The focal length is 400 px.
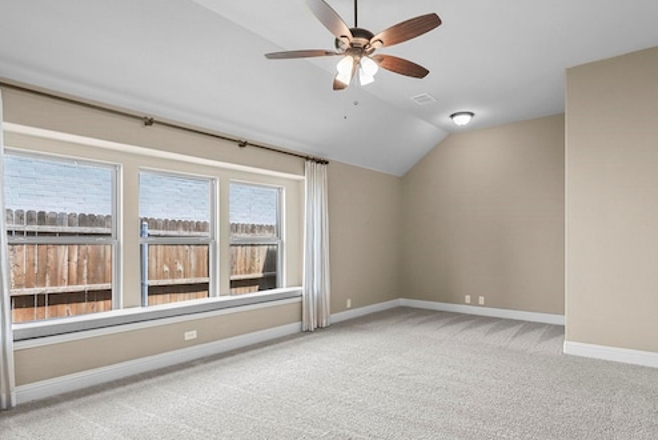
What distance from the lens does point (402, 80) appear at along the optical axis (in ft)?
15.6

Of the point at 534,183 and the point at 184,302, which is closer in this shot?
the point at 184,302

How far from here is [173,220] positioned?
4674mm

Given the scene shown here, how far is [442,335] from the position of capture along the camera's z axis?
5273 mm

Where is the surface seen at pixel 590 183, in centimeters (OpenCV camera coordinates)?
(289, -40, 420)

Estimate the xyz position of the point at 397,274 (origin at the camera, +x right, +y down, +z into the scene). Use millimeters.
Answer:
(1340, 1042, 7570)

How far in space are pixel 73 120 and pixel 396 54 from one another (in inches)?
119

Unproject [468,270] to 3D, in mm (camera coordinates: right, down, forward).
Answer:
(2427, 868, 6721)

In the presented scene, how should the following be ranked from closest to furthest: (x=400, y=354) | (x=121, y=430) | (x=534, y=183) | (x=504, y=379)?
1. (x=121, y=430)
2. (x=504, y=379)
3. (x=400, y=354)
4. (x=534, y=183)

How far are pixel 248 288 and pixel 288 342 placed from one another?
0.93 m

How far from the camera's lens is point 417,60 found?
13.8ft

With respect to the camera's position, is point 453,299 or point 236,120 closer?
point 236,120

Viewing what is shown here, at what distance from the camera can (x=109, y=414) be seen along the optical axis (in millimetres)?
3042

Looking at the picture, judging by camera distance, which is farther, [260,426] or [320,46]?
[320,46]

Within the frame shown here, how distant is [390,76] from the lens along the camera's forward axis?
15.3 ft

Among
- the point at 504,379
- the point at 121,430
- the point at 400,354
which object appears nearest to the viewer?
the point at 121,430

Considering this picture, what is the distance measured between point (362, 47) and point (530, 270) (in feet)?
15.6

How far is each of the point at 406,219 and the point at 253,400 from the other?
508 cm

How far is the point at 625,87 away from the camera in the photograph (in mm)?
4002

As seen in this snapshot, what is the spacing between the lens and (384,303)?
282 inches

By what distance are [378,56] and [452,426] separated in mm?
2693

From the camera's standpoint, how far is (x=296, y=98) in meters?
4.72

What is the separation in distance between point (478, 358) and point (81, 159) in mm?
4466
